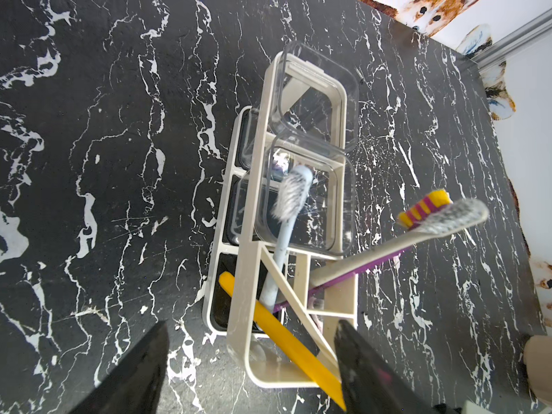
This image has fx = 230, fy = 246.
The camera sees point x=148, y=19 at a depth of 240 mm.
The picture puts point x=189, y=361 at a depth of 207 mm.
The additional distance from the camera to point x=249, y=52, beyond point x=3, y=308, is 147 mm.
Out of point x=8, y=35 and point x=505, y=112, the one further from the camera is point x=505, y=112.
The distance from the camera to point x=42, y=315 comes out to 162 mm.
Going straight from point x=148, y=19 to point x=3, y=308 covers 286 mm.
